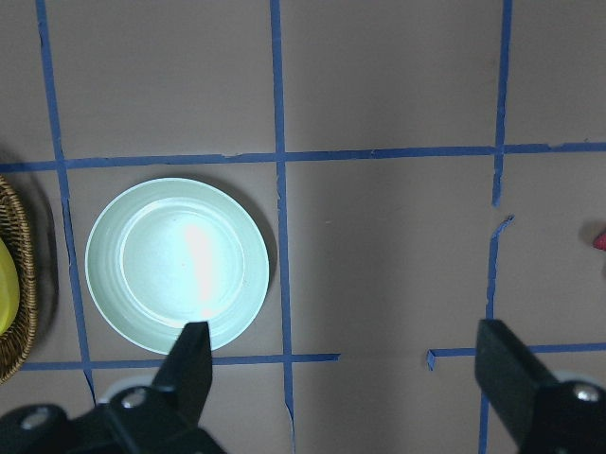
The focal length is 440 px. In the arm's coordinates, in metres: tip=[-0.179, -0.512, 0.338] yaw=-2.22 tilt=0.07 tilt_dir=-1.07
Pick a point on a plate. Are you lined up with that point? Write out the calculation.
Plate: pixel (177, 253)
Spot straight below the gripper: (319, 218)
Error right in the image ≈ -0.159 m
Error up in the image ≈ -0.037 m
Image right, in the arm's axes = (cos(yaw), sin(yaw)) = (cos(-2.22), sin(-2.22)) = (-0.605, -0.797)
Image up, in the arm's axes = (-sin(yaw), cos(yaw)) = (0.797, -0.605)
Move = error right × image right + error up × image up = -0.159 × (-0.605, -0.797) + (-0.037) × (0.797, -0.605) = (0.067, 0.149) m
Target = tip + move = (-0.179, -0.512) + (0.067, 0.149) = (-0.112, -0.363) m
Length of the move = √(0.067² + 0.149²) = 0.163 m
Lined up (within 0.02 m)? 0.163 ≥ 0.02, so no
